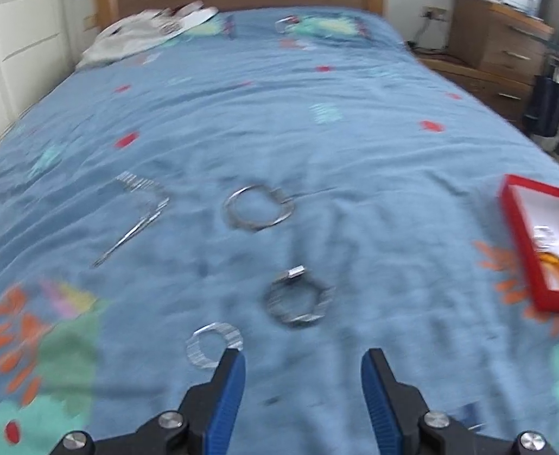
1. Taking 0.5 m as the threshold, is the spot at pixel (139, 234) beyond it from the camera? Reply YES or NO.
NO
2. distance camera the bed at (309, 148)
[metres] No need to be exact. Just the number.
0.46
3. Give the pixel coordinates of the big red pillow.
Big red pillow not found
